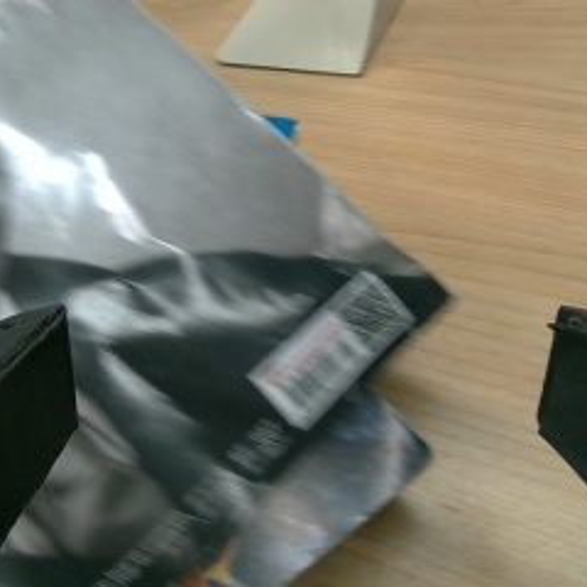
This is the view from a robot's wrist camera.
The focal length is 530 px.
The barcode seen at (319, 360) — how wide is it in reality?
16 mm
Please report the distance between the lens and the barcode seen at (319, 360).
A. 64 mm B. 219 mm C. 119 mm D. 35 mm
C. 119 mm
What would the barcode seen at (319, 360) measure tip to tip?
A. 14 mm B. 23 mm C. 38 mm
C. 38 mm
